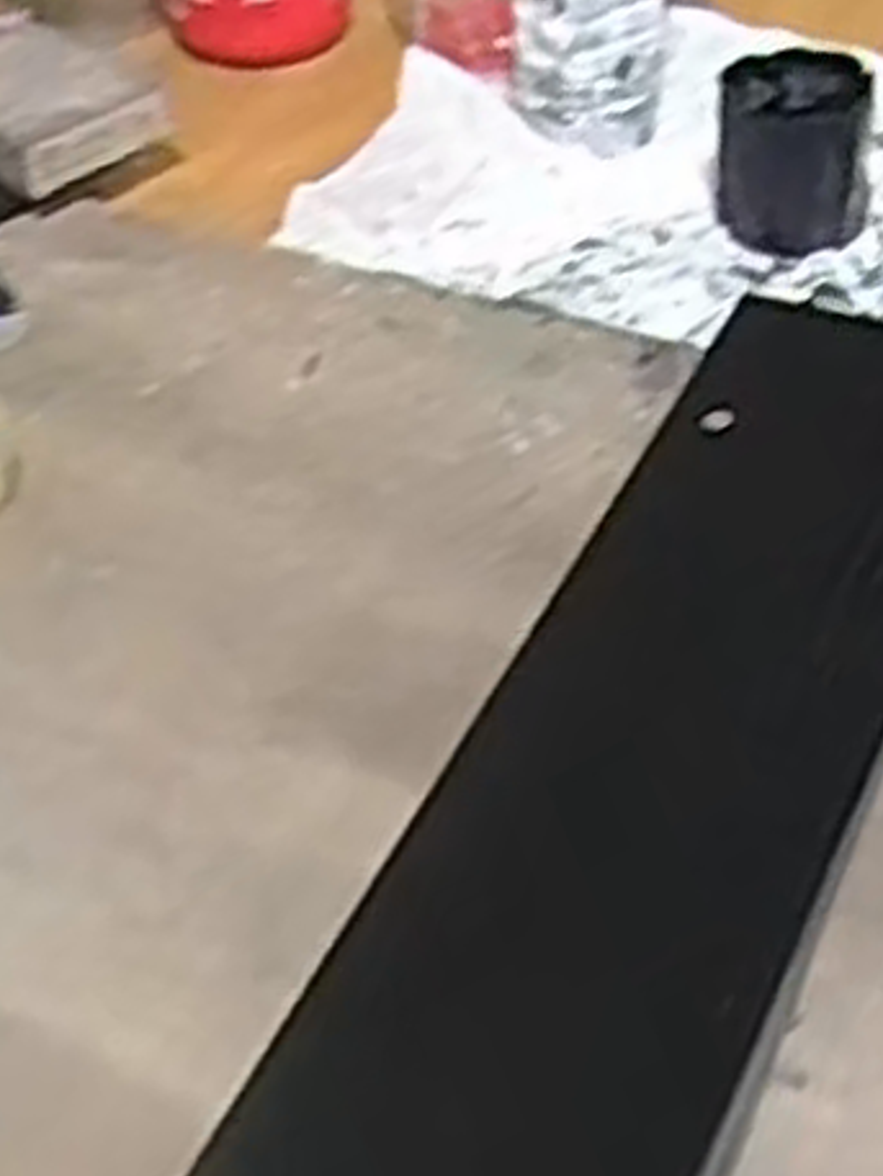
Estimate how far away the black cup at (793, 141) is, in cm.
75.6
